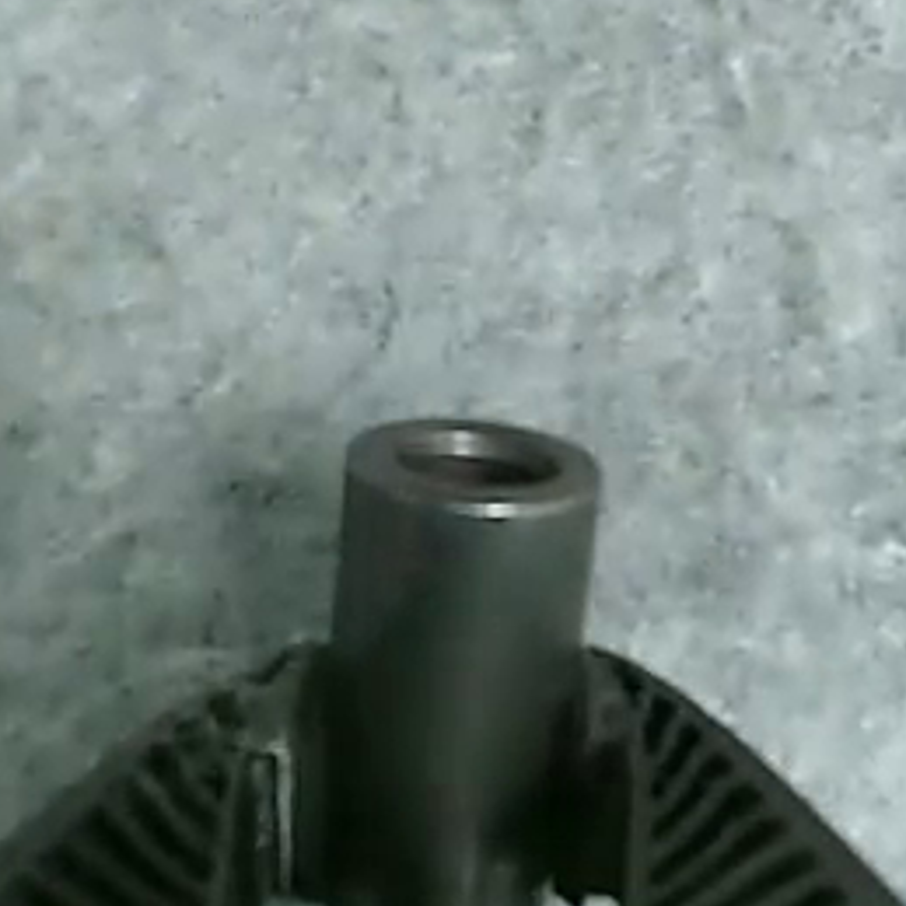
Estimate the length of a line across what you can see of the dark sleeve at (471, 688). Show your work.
Actual size ≈ 1.8 cm
Endpoints: (327, 665), (572, 705)
Size in pixels = √((572 - 327)² + (705 - 665)²) = 248 px
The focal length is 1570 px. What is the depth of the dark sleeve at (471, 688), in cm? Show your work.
Distance from the camera = focal length × actual size / size in pixels = 1570 × 1.8 / 248 = 11.4 cm
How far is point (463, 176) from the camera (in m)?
0.183
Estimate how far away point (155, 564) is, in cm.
15.9
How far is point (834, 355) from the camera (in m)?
0.170
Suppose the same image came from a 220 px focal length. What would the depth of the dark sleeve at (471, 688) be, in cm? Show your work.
Distance from the camera = focal length × actual size / size in pixels = 220 × 1.8 / 248 = 1.6 cm
